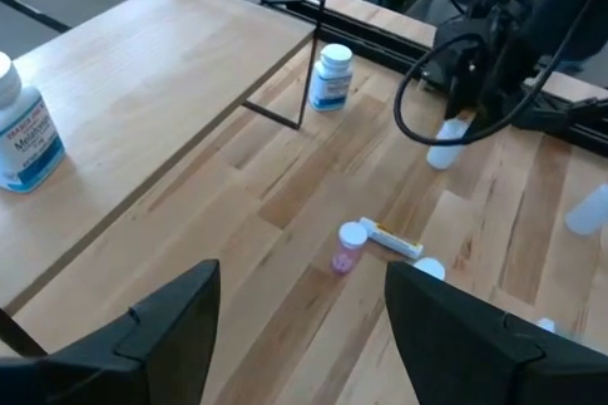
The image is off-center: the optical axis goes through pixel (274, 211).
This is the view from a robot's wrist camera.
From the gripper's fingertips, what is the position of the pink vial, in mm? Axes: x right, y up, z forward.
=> (65, -6, 276)
